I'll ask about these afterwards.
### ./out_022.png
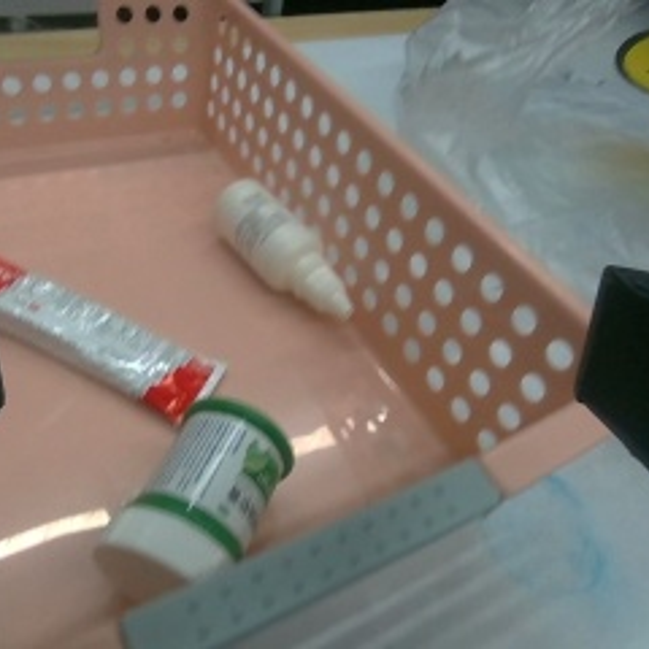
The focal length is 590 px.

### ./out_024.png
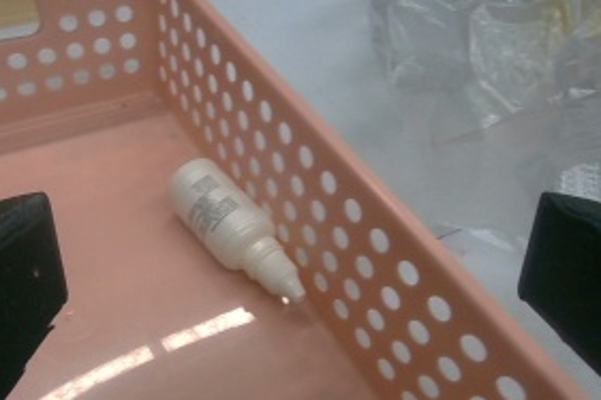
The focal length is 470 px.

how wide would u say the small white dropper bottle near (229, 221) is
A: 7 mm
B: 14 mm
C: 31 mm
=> C
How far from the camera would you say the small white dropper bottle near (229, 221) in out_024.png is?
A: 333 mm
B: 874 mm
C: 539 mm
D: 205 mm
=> D
